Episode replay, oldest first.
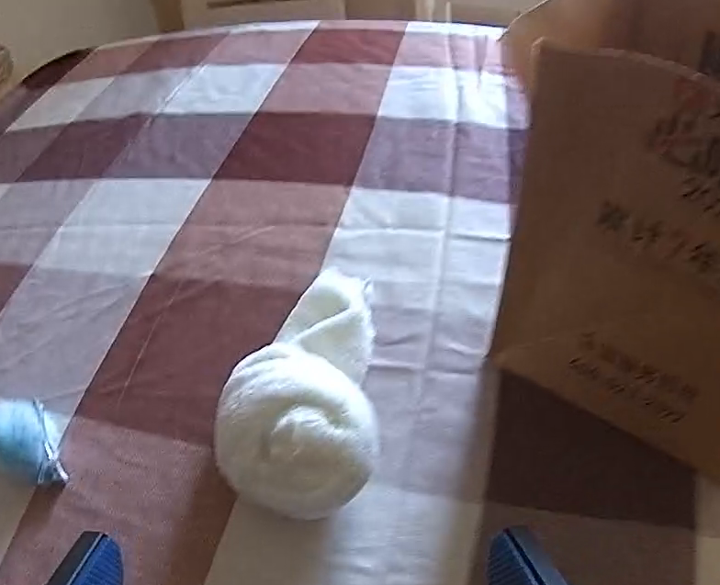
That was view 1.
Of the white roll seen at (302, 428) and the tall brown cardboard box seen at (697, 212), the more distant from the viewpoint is the white roll.
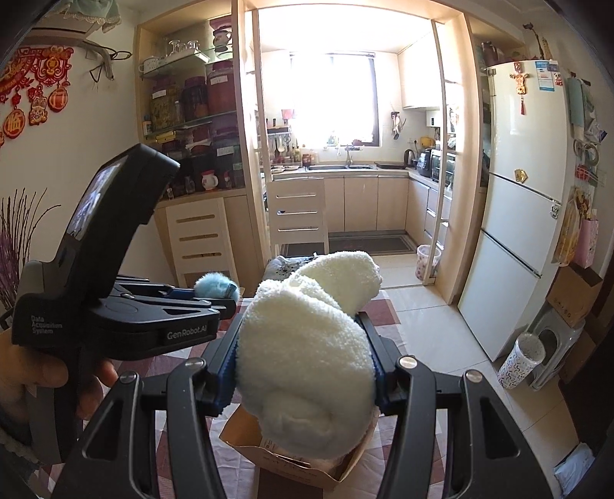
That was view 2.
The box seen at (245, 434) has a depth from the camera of ten inches.
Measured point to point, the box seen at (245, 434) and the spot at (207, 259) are forty-five inches apart.
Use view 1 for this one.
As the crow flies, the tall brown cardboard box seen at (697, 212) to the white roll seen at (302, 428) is six inches.
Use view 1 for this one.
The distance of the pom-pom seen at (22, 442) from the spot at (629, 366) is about eleven inches.
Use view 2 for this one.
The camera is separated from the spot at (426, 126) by ninety-one inches.
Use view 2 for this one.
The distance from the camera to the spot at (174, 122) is forty-one inches.
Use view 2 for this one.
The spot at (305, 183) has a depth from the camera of fifty-two inches.
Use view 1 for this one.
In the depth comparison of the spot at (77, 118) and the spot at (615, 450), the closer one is the spot at (615, 450).
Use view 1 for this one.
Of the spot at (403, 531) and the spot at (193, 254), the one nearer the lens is the spot at (403, 531).
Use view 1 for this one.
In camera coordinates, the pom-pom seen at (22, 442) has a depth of nine inches.
